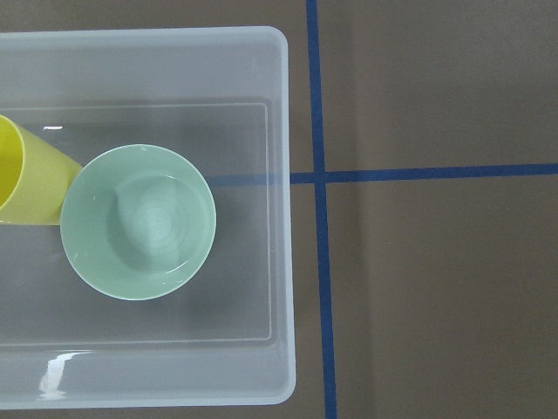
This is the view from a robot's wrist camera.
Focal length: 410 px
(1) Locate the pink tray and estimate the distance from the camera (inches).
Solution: I can't find the pink tray in this picture.
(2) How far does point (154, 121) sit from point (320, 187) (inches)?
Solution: 6.3 in
